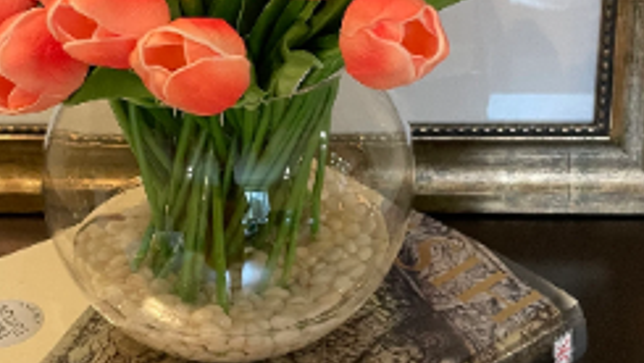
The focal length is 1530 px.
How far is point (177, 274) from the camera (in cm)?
78.6
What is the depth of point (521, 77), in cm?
104.3
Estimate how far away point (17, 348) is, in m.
0.848
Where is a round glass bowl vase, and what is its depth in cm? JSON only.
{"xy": [230, 217], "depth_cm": 76.6}
